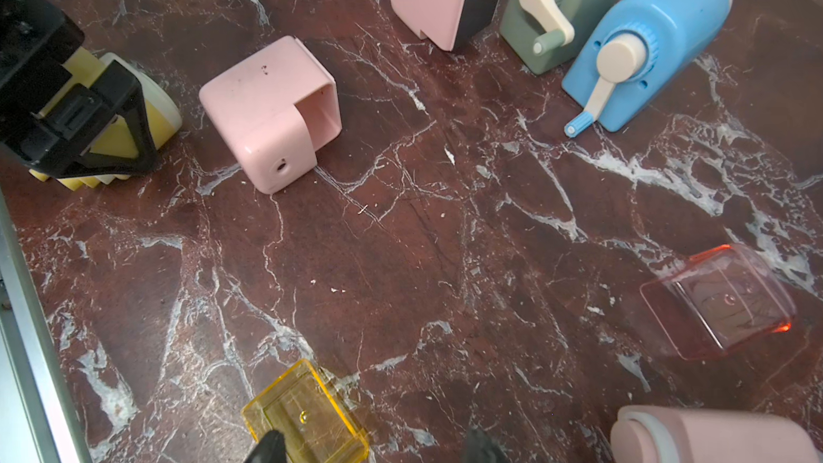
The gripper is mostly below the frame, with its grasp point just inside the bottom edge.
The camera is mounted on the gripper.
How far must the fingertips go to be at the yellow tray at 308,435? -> 13.8 centimeters
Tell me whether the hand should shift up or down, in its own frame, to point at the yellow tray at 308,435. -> down
